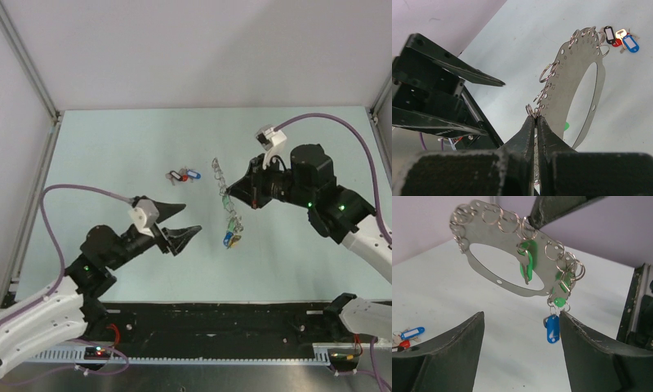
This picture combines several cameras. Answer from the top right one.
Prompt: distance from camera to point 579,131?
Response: Approximately 39.9 cm.

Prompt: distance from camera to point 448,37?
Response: Approximately 71.9 cm.

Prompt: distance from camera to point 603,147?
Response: Approximately 36.3 cm.

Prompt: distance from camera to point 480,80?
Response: Approximately 24.7 cm.

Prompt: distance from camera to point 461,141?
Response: Approximately 56.2 cm.

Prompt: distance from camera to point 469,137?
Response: Approximately 53.9 cm.

